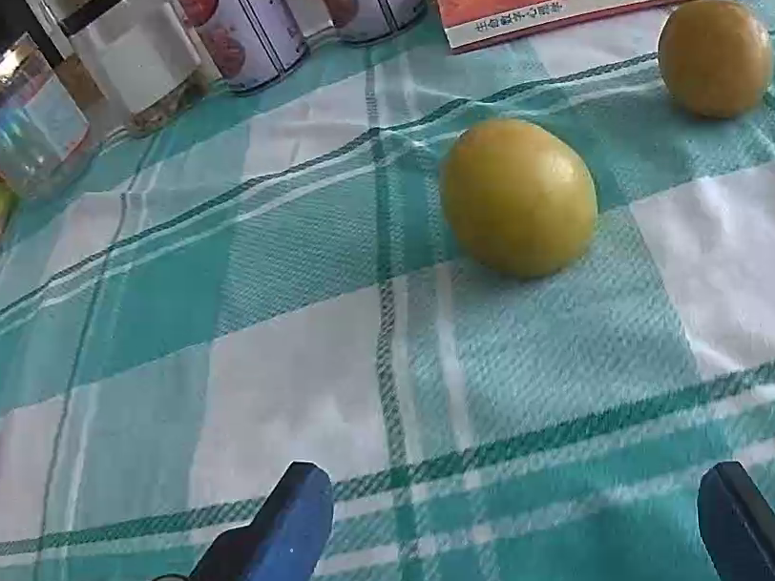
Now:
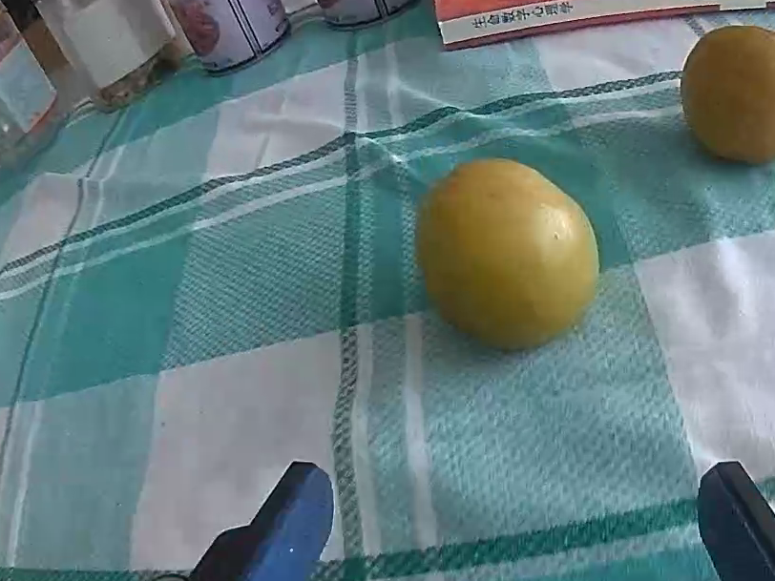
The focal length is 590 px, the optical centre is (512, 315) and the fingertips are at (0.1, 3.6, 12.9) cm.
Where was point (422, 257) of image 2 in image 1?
[446, 215]
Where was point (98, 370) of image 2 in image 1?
[154, 347]
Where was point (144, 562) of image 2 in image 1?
[202, 502]
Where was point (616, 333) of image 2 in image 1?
[617, 258]
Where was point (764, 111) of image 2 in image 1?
[731, 71]
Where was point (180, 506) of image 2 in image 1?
[238, 448]
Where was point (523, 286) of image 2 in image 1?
[535, 224]
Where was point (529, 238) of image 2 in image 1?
[538, 182]
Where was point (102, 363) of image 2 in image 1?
[157, 341]
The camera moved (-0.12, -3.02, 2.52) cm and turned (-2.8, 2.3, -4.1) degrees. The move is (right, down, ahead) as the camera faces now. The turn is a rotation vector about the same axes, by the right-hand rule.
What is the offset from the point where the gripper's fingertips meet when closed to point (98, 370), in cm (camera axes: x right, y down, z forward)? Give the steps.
In image 1: (154, 347)
Lens distortion: too large to triangulate
Depth ≈ 19.3 cm
Right of the camera ≈ -16.6 cm
Down from the camera ≈ 2.2 cm
From the fingertips = (right, down, depth) - fingertips = (-16.6, 2.2, 19.3) - (0.1, 3.6, 12.9) = (-16.7, -1.4, 6.4) cm
Between the fingers? no
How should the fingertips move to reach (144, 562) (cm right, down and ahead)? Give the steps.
In image 1: (202, 502)
Lens distortion: too large to triangulate
Depth ≈ 14.7 cm
Right of the camera ≈ -11.6 cm
Down from the camera ≈ 7.8 cm
From the fingertips = (right, down, depth) - fingertips = (-11.6, 7.8, 14.7) - (0.1, 3.6, 12.9) = (-11.7, 4.2, 1.8) cm
Between the fingers? no
